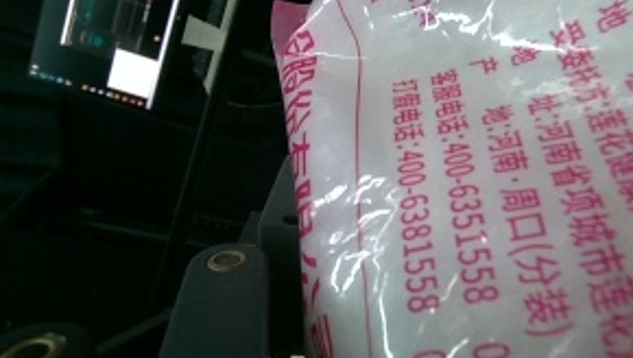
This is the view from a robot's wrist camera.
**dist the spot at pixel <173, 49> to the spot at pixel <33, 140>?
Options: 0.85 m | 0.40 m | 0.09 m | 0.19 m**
0.85 m

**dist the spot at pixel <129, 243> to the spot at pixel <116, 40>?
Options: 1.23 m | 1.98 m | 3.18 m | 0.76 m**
0.76 m

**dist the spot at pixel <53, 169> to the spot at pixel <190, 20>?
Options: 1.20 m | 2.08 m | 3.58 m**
1.20 m

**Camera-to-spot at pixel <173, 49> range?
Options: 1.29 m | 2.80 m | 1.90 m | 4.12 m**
1.90 m

